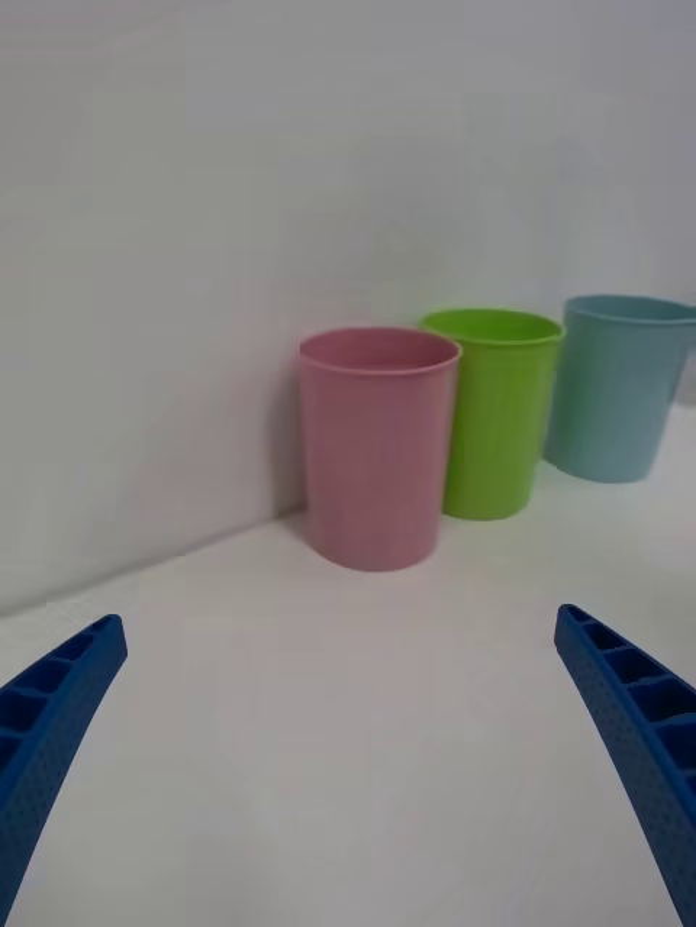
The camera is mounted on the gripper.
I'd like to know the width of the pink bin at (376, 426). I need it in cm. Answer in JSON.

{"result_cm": 14.6}

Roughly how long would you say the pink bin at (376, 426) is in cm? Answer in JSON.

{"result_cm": 26.9}

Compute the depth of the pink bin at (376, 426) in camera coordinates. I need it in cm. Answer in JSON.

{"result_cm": 52.8}

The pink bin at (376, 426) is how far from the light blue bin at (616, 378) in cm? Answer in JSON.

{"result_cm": 37.1}

